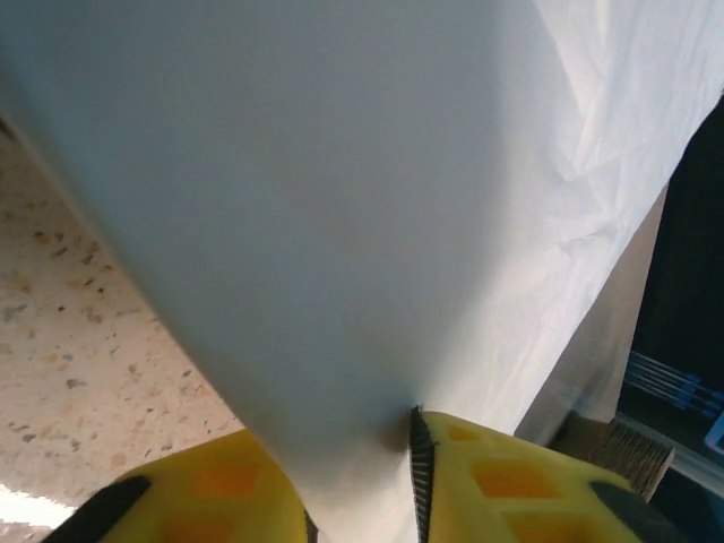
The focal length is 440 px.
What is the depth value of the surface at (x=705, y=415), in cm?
75.1 centimetres
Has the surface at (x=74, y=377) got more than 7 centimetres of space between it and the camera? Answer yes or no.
yes
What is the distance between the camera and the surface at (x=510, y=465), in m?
0.069 metres
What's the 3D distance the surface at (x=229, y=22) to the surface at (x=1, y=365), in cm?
8.2 centimetres
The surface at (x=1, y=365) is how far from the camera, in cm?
8.7 centimetres
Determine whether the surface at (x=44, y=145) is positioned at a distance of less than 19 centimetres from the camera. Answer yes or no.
yes
